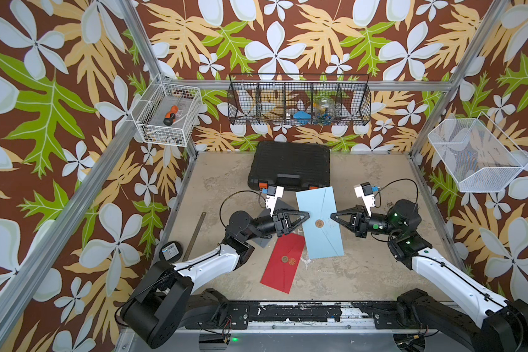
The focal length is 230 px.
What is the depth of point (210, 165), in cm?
118.6
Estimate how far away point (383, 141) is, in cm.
121.7
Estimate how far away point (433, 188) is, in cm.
111.8
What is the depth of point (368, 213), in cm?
64.4
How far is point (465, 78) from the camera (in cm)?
91.3
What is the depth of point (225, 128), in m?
1.155
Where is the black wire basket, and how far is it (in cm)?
(296, 99), 99.3 cm
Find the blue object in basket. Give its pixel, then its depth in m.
(303, 117), 0.961 m
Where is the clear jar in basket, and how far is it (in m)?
(325, 115), 0.975 m
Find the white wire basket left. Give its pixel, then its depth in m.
(186, 98), 0.963 m
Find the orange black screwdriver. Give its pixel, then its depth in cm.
(169, 117), 81.1 cm
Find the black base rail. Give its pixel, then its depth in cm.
(380, 315), 74.9 cm
